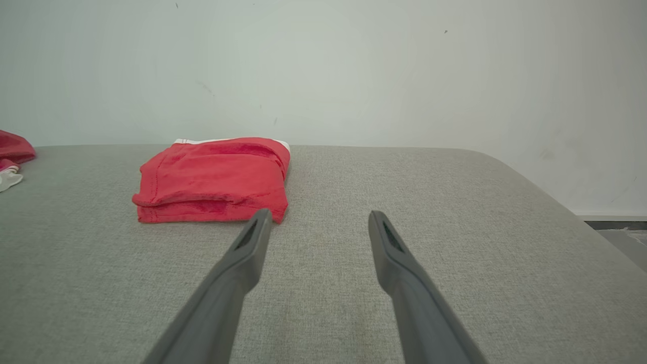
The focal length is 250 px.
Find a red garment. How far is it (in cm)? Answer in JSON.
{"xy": [212, 181], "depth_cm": 24.3}
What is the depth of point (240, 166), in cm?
26.0
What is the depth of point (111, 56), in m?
0.551
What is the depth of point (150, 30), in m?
0.523
